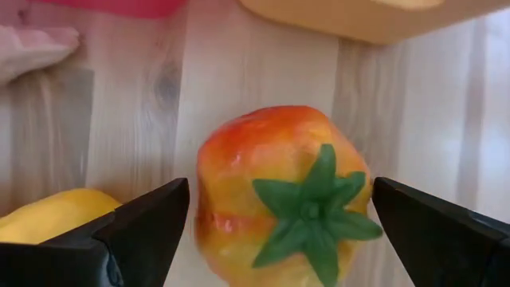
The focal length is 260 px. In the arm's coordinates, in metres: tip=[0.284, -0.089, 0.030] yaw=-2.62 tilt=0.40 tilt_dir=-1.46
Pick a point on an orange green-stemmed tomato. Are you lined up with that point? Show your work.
Orange green-stemmed tomato: at (278, 191)
Going straight down, the gripper lands at: (281, 191)
Offset right in the picture ≈ -0.007 m
Offset up in the picture ≈ 0.003 m
Picture right, in the arm's axes = (cos(yaw), sin(yaw)) = (cos(-2.62), sin(-2.62)) = (-0.867, -0.498)
Picture up, in the arm's axes = (-sin(yaw), cos(yaw)) = (0.498, -0.867)
Move = offset right × picture right + offset up × picture up = -0.007 × (-0.867, -0.498) + 0.003 × (0.498, -0.867) = (0.008, 0.001) m
New position = tip + move = (0.284, -0.089) + (0.008, 0.001) = (0.292, -0.088) m
Length of the move = √(0.008² + 0.001²) = 0.008 m
Lined up (within 0.02 m)? 0.008 < 0.02, so yes
